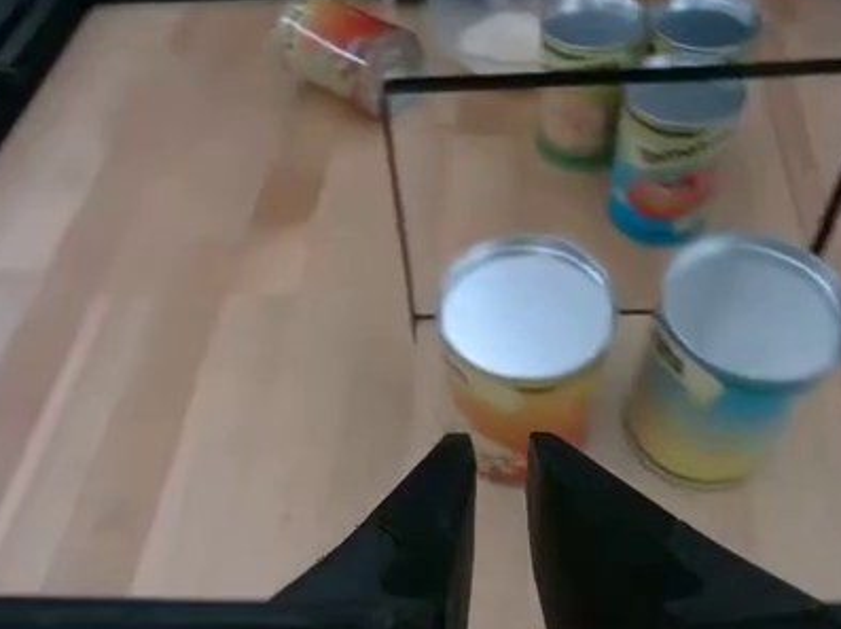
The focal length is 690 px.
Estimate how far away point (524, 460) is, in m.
0.294
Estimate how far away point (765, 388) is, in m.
0.237
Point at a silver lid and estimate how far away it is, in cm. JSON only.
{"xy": [526, 303], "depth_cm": 26.0}
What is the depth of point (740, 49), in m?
0.412
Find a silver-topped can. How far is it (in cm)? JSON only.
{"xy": [706, 22], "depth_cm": 42.6}
